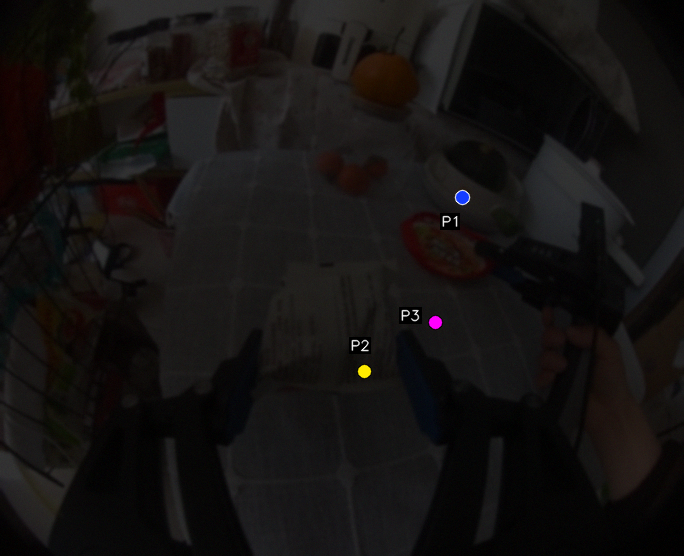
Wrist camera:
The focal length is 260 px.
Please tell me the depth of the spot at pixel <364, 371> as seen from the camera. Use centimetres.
11.3 cm
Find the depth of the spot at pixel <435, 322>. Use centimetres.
22.5 cm
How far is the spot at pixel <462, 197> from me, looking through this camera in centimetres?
31.9 cm
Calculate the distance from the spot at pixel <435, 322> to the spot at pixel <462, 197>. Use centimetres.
19.4 cm
